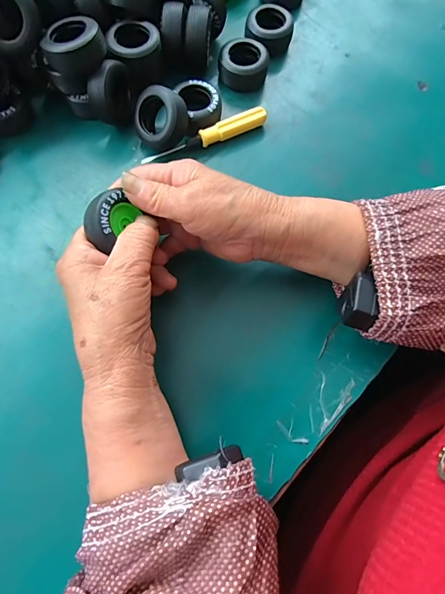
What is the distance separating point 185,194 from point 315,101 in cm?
22.1

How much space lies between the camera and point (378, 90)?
0.361m

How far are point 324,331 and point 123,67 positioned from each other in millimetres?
284

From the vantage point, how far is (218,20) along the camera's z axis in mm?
341

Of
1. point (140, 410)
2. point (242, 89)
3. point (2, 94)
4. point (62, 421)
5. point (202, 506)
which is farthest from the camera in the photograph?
point (242, 89)

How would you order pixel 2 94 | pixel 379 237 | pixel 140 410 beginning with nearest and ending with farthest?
pixel 140 410
pixel 379 237
pixel 2 94

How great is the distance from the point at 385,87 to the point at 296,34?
0.113 metres

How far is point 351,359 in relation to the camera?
10.55 inches

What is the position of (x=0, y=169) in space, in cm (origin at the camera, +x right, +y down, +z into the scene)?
(-20.0, -11.5, 31.3)

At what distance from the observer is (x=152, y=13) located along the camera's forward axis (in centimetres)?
31.4

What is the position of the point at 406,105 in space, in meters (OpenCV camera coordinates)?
(0.188, -0.195, 0.354)

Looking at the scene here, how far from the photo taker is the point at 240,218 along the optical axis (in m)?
0.220

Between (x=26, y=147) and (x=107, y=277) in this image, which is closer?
(x=107, y=277)

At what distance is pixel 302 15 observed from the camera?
0.388 meters

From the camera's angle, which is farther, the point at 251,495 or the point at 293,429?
the point at 293,429

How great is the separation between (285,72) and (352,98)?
0.074m

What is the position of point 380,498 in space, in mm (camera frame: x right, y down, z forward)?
(119, 152, 262)

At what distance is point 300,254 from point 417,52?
12.32 inches

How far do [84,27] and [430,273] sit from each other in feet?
1.066

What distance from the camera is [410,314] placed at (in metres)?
0.216

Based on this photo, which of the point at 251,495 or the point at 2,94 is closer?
the point at 251,495

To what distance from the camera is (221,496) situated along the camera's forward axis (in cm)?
16.4

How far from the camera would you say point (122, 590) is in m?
0.159
